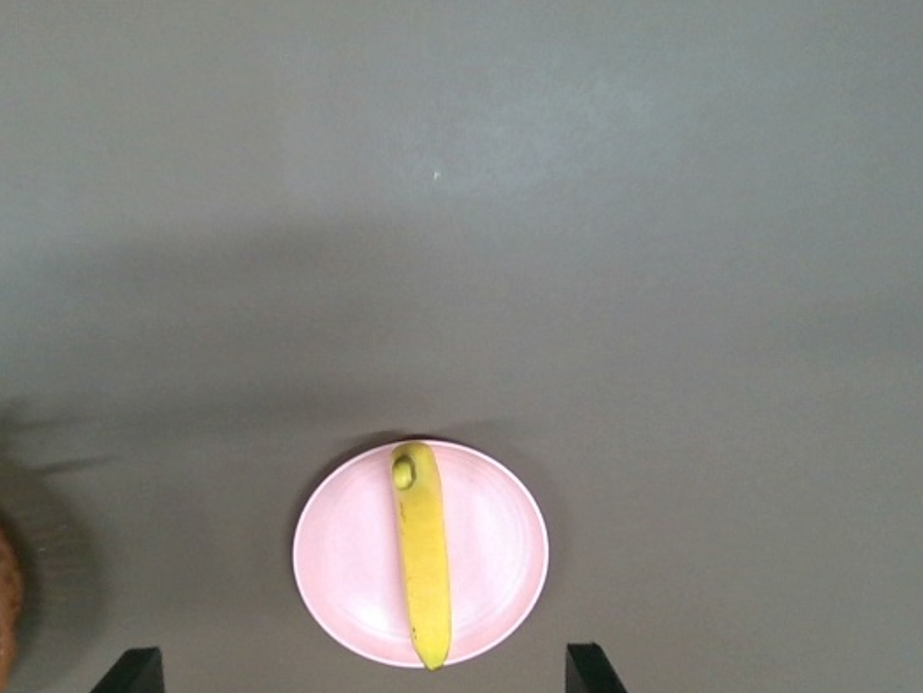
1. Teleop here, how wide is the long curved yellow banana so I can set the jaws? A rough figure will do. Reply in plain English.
Maybe 33 mm.
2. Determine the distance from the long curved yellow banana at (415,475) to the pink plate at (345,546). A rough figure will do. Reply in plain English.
Best guess: 98 mm.
